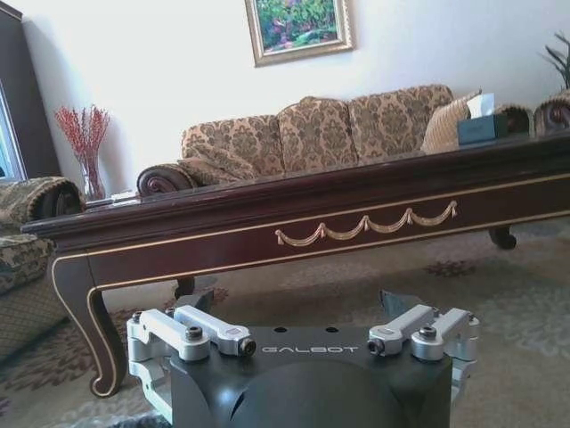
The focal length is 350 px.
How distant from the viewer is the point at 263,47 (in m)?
2.77

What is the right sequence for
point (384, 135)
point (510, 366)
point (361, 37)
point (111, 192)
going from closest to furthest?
point (510, 366) < point (384, 135) < point (361, 37) < point (111, 192)

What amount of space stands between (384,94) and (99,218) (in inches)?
89.33

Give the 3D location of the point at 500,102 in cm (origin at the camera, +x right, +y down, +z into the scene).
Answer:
(173.3, -89.6, 271.8)

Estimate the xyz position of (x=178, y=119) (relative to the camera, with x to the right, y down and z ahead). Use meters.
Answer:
(-0.843, -0.801, 2.875)

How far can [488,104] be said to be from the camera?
1160mm

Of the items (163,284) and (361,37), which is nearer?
(163,284)

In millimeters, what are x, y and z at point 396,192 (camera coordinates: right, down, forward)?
(284, -58, 852)

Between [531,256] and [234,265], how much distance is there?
1.27 m

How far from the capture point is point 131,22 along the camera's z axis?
276.4cm

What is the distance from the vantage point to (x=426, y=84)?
278.7 centimetres

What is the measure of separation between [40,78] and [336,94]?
242.9 cm

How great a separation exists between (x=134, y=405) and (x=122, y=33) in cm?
285.8

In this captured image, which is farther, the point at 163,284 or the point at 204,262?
the point at 163,284

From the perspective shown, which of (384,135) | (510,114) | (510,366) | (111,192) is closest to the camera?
(510,366)

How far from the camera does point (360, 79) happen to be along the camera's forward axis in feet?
9.18

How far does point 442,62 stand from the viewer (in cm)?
275.9

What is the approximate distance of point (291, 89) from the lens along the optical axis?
9.265 ft

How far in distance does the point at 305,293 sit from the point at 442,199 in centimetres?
77.1

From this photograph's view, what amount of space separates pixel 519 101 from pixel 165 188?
9.139ft

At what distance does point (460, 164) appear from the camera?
82.5 cm

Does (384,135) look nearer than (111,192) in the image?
Yes

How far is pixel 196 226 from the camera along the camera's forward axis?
0.87 m
